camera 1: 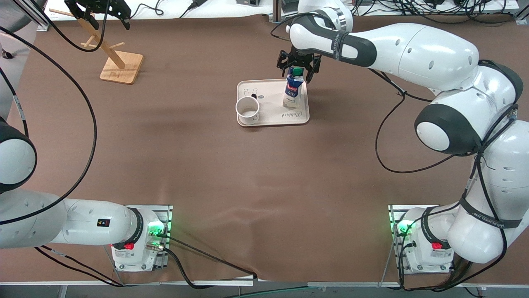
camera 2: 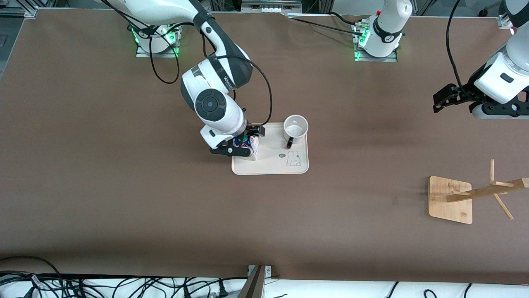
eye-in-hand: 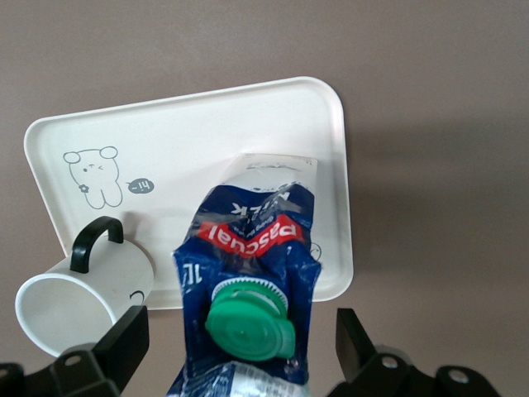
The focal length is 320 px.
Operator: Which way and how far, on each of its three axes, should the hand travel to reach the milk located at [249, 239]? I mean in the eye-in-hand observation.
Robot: 0.2 centimeters to the right; 4.2 centimeters up; 0.7 centimeters back
